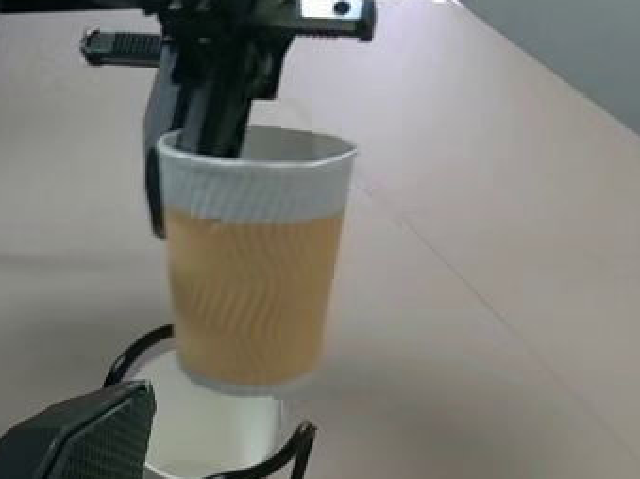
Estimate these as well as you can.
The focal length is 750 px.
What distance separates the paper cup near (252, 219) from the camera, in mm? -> 243 millimetres
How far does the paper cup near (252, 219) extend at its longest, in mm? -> 103 millimetres
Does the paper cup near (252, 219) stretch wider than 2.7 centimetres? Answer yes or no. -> yes
